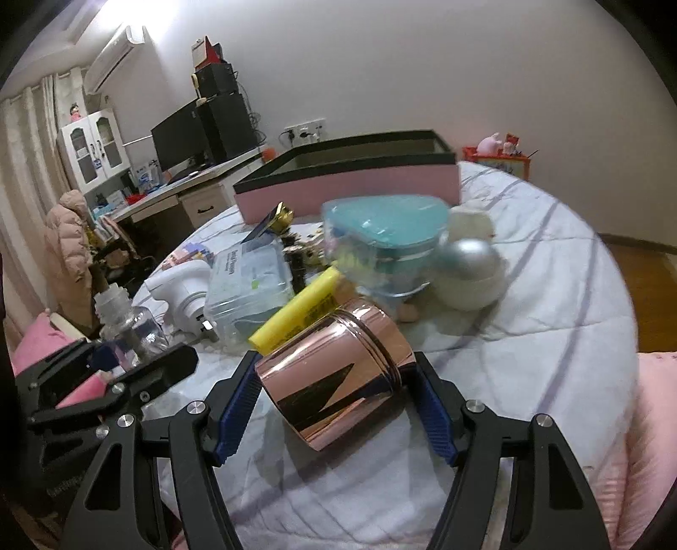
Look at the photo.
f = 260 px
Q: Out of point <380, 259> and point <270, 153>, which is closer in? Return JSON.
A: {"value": "point <380, 259>"}
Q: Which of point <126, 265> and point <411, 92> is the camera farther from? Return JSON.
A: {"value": "point <126, 265>"}
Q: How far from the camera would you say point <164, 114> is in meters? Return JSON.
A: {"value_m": 1.28}
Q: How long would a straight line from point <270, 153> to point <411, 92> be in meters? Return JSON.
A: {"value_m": 0.82}
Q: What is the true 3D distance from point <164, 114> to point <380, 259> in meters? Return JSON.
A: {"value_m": 2.14}
